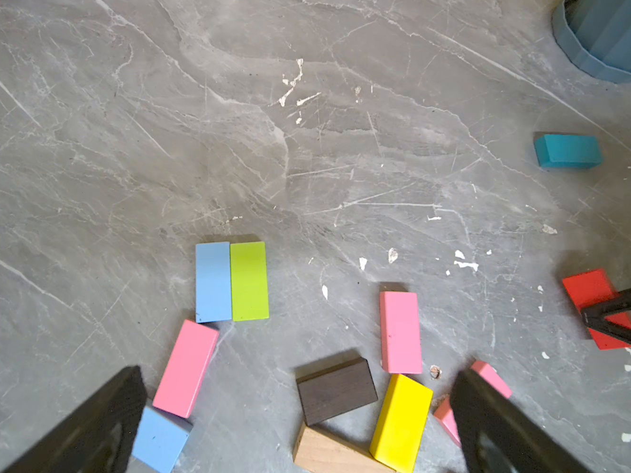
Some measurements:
Q: which one's closer to the fingertips, the light blue block at 212,253 or the teal building block at 562,150?
A: light blue block
Q: With the gripper held still, would the dark brown block at 335,389 need to move right to line up with it? Write 1 for yes and 0 for no.
A: 0
Q: If the robot picked up the green block at 247,253, which horizontal direction would it need to carry it to reach the teal building block at 562,150?
A: right
Q: Work out the camera-relative left/right, up/down and forward/back move that takes the dark brown block at 335,389 to the spot where the yellow block at 395,441 is. Answer in cm. Positive means left and down and forward.
A: (-5, +3, -1)
Q: As seen in the frame, should the yellow block at 395,441 be carried up or down to reach the green block at 247,253?
A: up
Q: Would the fingertips undershoot the green block at 247,253 if the gripper advanced 9 cm? Write 1 for yes and 0 for no.
A: 1
